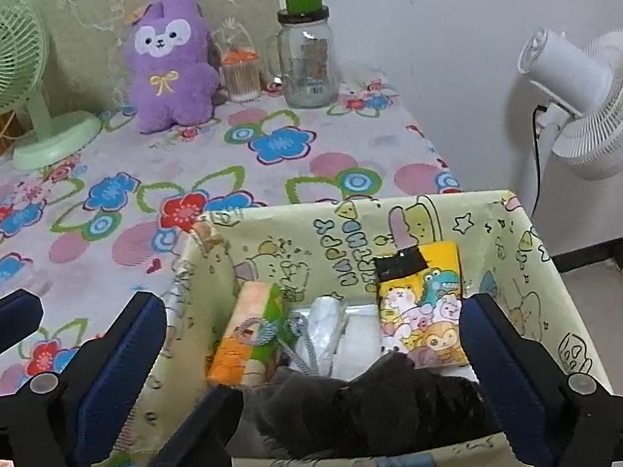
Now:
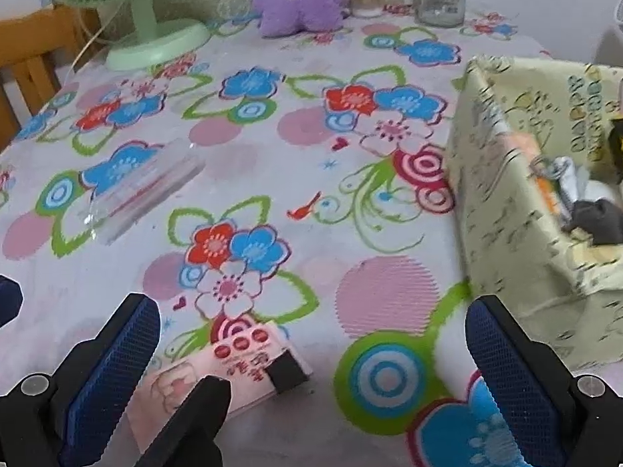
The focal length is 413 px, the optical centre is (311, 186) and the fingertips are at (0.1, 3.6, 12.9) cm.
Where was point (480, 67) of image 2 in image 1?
[207, 224]
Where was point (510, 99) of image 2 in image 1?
[252, 247]
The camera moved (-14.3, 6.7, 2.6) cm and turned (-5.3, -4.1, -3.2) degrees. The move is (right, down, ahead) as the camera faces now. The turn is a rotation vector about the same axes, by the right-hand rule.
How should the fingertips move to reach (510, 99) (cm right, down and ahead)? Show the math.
Match in image 1: (252, 247)
Lens distortion: too large to triangulate
Depth ≈ 23.0 cm
Right of the camera ≈ 12.3 cm
Down from the camera ≈ -5.4 cm
Offset = (right, down, depth) - fingertips = (12.3, -5.4, 23.0) - (0.1, 3.6, 12.9) = (12.2, -9.0, 10.1) cm
Between the fingers? no
